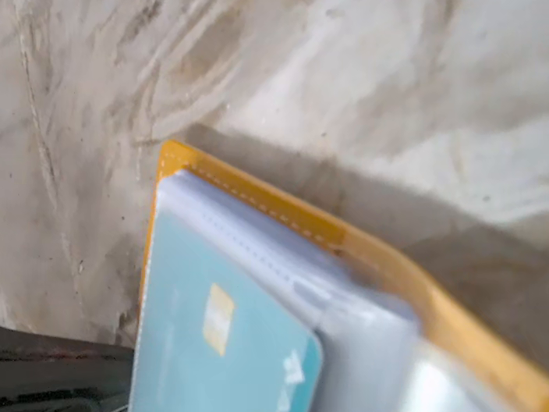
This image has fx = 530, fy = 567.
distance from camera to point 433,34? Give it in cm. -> 8.8 cm.
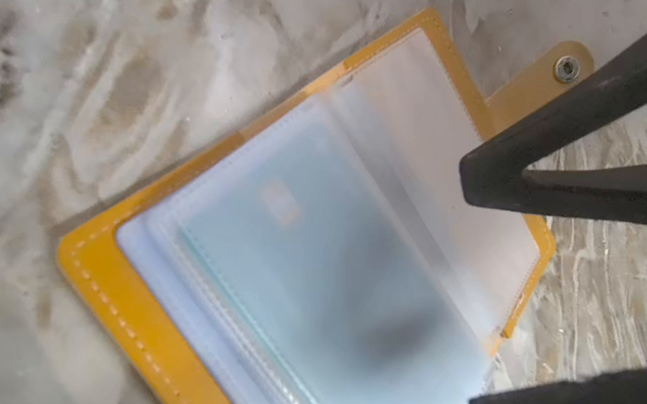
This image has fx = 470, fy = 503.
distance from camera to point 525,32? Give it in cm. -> 25.1 cm.
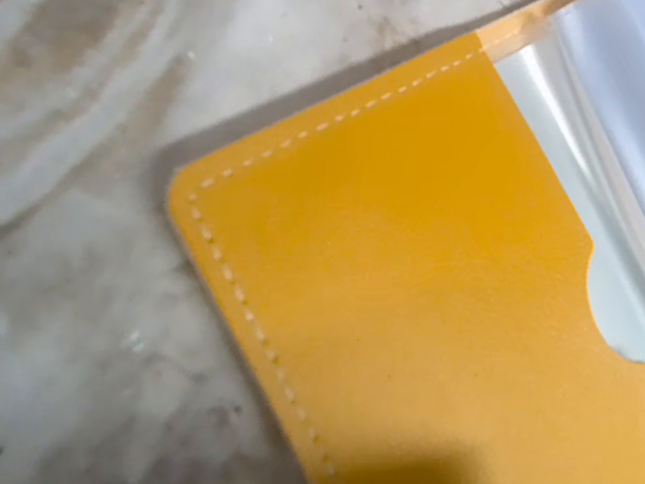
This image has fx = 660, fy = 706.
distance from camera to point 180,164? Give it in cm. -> 10.1 cm.
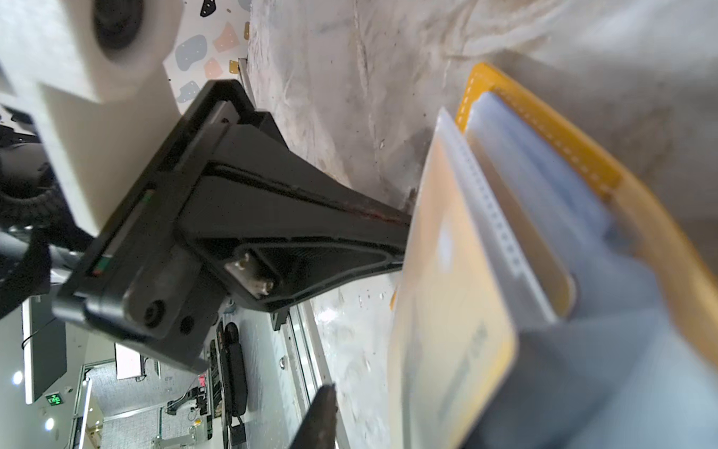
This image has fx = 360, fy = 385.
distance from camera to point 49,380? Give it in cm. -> 81.0 cm.
